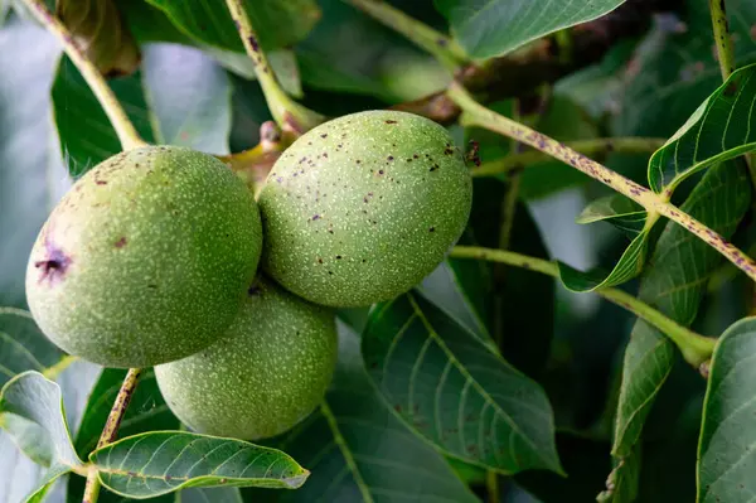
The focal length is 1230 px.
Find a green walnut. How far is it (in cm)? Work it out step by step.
Position in the image: (145, 257)
Edges: (47, 333), (243, 184)
Apparent size = sqrt((243 - 47)**2 + (333 - 184)**2) = 246 px
Physical size ~ 4.8 cm
Depth = focal length * physical size / apparent size = 1230 * 4.8 / 246 = 24.0 cm
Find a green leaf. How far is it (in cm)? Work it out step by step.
Position in the image: (458, 388)
Edges: (372, 318), (561, 472)
Apparent size = sqrt((561 - 372)**2 + (472 - 318)**2) = 244 px
Physical size ~ 5.9 cm
Depth = focal length * physical size / apparent size = 1230 * 5.9 / 244 = 29.7 cm
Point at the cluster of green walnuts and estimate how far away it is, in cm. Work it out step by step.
Position in the image: (246, 262)
Edges: (42, 327), (469, 187)
Apparent size = sqrt((469 - 42)**2 + (327 - 187)**2) = 449 px
Physical size ~ 9.1 cm
Depth = focal length * physical size / apparent size = 1230 * 9.1 / 449 = 24.9 cm
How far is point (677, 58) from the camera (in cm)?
35.8
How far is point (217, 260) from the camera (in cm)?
24.1
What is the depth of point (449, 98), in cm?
30.5
